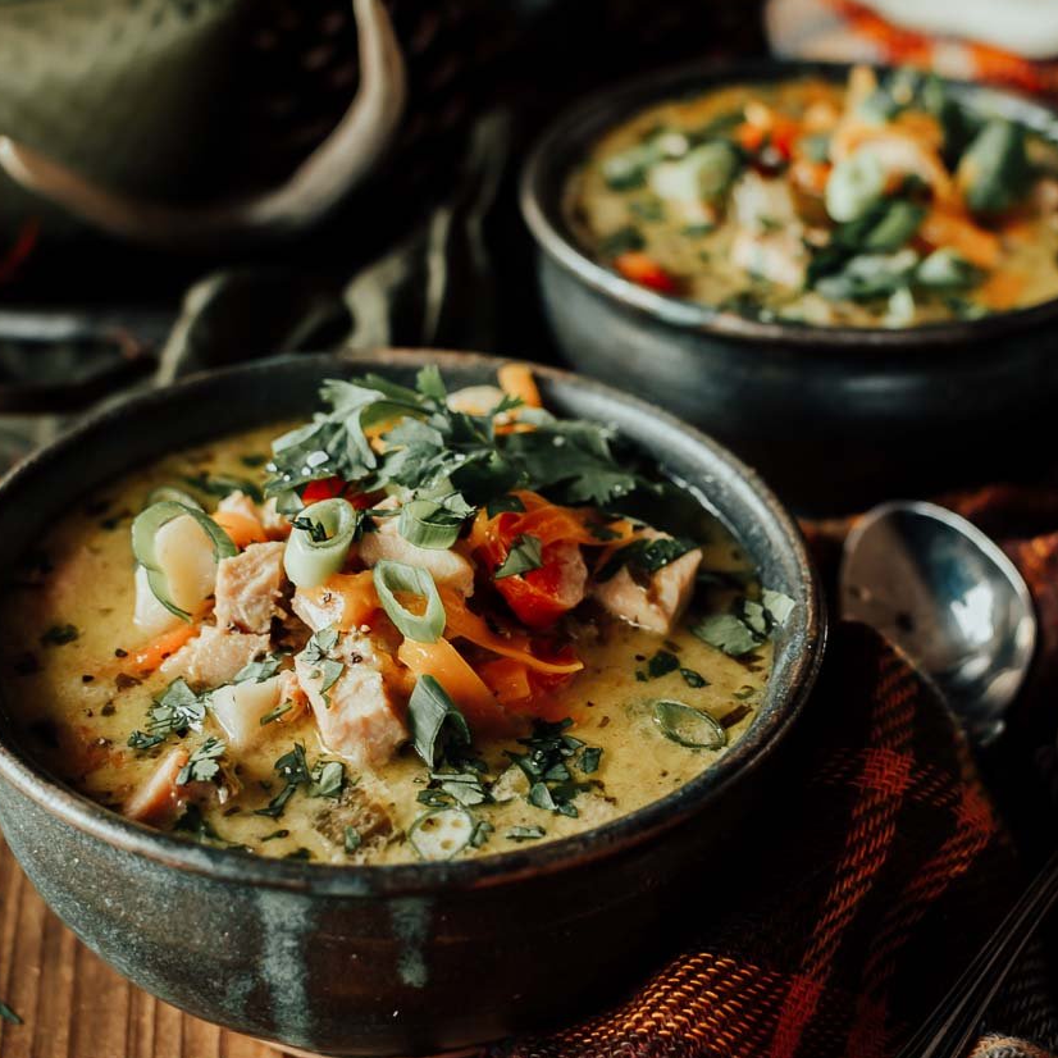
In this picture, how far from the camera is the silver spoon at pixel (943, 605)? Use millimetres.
Approx. 576 mm.

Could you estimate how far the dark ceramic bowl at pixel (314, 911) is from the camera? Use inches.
Approx. 17.6 in.

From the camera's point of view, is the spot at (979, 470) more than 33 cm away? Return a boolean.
True

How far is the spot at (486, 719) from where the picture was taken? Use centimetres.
Approx. 48.8 cm.

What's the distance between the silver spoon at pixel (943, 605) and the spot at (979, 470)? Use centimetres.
Approx. 5.0 cm.

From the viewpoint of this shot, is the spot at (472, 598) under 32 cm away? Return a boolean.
False

